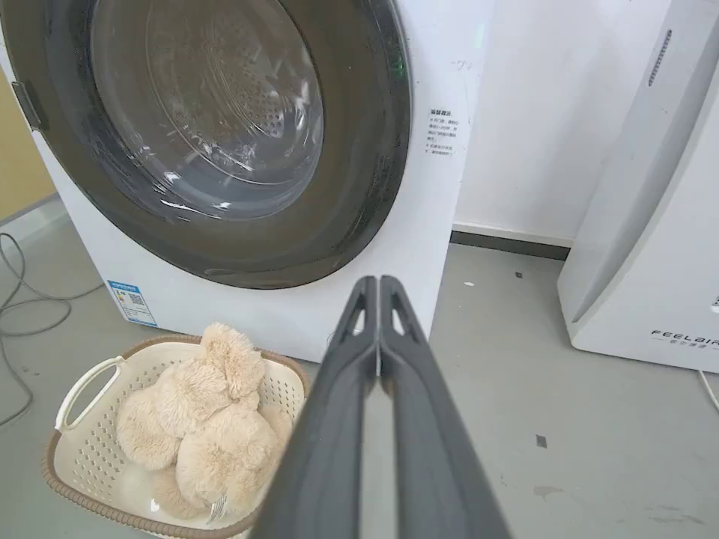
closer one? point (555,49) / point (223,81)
point (223,81)

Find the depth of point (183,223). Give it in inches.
20.5

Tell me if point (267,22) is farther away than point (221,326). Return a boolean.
false

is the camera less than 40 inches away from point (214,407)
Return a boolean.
true

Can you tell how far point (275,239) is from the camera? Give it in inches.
19.3

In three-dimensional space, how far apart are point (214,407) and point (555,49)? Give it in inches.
34.8

